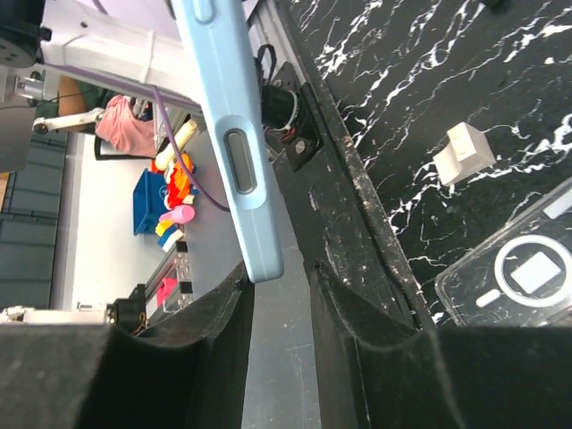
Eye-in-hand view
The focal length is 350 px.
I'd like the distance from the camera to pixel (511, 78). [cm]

About 30.4 centimetres.

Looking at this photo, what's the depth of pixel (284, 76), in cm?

About 59.7 centimetres.

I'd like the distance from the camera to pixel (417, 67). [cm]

About 38.5 centimetres.

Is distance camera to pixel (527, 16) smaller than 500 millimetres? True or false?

True.

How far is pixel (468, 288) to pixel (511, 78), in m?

About 0.188 metres.

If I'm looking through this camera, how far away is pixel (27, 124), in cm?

About 89.7 centimetres.

